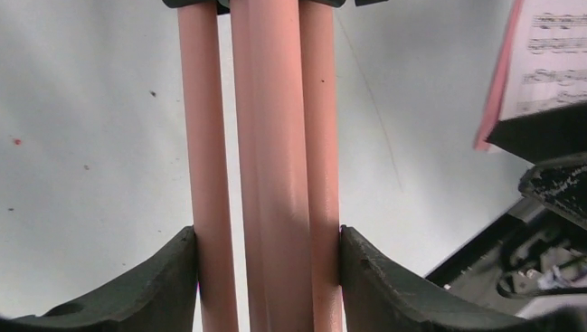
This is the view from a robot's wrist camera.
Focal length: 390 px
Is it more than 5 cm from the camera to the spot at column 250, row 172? yes
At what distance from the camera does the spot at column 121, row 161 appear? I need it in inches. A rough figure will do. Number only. 8
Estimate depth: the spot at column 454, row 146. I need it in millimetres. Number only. 300
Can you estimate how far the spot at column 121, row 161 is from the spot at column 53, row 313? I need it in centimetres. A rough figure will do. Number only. 14
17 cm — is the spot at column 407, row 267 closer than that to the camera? no
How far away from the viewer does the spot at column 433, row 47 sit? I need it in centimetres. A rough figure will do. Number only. 26
